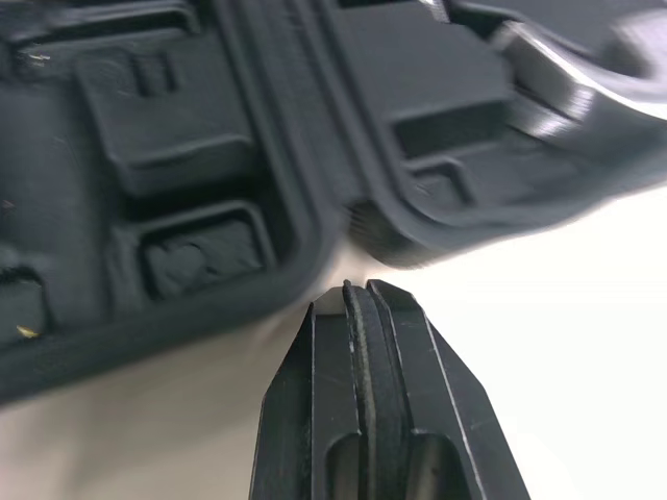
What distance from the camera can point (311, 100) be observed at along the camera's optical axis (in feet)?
0.306

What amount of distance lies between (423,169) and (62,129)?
0.278 ft

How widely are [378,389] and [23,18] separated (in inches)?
4.52

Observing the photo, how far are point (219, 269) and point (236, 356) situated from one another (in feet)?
0.067

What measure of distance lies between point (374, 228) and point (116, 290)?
56 mm

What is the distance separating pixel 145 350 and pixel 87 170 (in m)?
0.043

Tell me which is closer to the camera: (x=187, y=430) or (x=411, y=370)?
(x=411, y=370)

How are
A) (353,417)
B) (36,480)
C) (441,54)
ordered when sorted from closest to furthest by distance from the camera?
(353,417) < (36,480) < (441,54)

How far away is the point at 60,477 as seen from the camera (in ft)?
0.271

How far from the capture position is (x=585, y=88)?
111 mm

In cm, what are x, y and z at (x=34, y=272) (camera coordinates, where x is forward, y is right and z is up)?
(8.1, -5.9, -0.5)

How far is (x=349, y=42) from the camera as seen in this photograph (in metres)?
0.102

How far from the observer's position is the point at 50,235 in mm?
84

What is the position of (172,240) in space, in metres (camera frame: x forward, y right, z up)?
(0.093, -0.036, 0.002)

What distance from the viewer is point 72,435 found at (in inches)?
3.33

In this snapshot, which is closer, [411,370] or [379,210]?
[411,370]

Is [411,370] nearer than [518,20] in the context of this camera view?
Yes

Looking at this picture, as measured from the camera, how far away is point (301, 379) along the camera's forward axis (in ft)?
0.212

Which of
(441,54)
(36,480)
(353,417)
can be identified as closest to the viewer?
(353,417)

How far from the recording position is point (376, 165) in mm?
93

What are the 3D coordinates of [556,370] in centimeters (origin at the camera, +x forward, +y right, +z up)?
(11.0, 6.1, -3.3)

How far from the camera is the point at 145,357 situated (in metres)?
0.077

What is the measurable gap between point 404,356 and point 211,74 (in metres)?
0.079
